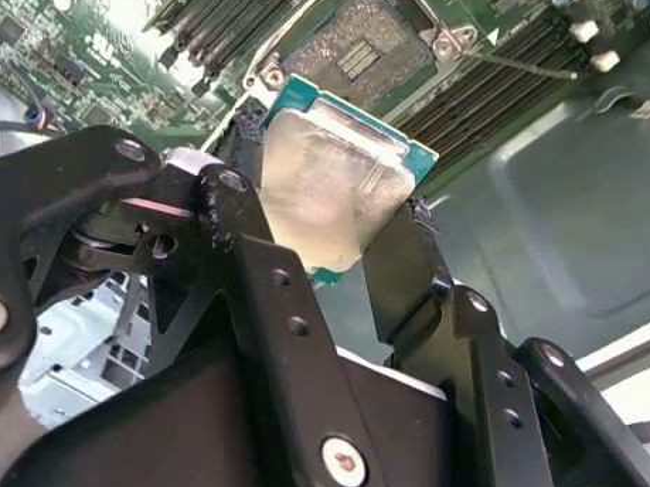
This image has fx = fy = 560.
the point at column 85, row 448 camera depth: 0.056 m
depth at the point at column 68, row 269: 0.095 m
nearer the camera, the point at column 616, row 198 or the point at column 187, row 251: the point at column 187, row 251
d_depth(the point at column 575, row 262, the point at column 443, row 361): 0.128 m
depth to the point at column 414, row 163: 0.146 m
